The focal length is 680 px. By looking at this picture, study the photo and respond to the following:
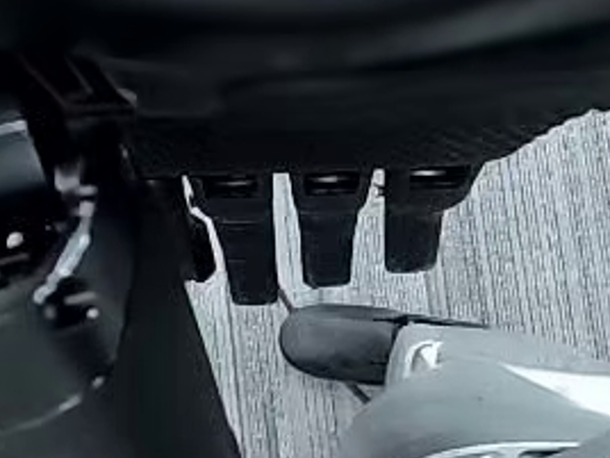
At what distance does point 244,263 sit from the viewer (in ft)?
0.467

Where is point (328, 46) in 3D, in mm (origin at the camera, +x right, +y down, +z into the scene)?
(2, -12, 51)

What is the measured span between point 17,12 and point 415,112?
0.032 m

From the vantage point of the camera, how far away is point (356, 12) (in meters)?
0.049

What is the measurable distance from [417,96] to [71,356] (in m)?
0.035

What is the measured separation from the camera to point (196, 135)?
6.5 cm

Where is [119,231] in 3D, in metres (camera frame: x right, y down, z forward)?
(-0.016, 0.000, 0.061)

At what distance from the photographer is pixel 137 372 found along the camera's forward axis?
61 millimetres

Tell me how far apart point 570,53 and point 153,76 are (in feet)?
0.101

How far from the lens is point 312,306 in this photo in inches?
22.82

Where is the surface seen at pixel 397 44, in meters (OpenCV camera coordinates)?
(0.006, -0.013, 0.052)

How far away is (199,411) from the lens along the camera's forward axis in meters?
0.072

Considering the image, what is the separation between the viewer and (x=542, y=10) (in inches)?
2.02

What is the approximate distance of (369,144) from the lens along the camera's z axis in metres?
0.070

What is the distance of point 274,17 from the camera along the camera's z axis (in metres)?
0.049
